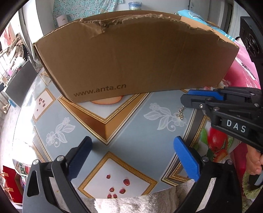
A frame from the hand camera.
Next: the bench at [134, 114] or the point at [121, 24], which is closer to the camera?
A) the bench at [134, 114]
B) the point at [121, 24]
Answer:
B
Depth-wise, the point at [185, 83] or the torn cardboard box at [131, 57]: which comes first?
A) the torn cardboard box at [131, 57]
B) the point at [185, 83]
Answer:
A
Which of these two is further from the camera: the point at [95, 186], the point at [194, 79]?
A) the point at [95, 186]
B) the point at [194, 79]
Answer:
B
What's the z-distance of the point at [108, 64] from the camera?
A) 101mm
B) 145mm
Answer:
A
